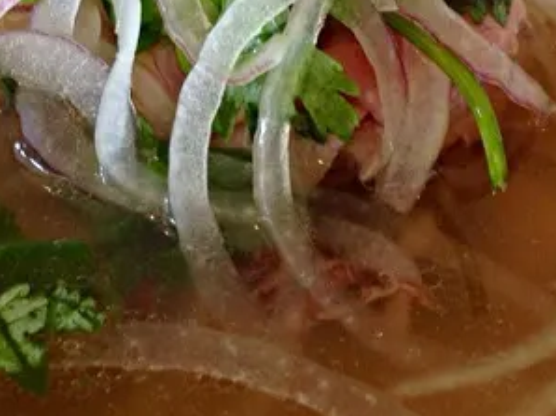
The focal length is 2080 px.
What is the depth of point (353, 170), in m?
0.25
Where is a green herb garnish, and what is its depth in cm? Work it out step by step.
Pixel: (465, 90)
Edges: (398, 13), (506, 185)
Size in the image = sqrt((506 - 398)^2 + (185 - 13)^2) = 203 px
True size: about 2.3 cm
Depth = focal length * true size / size in the image = 2080 * 2.3 / 203 = 23.6 cm
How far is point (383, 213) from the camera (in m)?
0.25
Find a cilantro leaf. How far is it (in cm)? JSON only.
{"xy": [10, 325], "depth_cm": 22.8}
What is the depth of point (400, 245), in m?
0.25
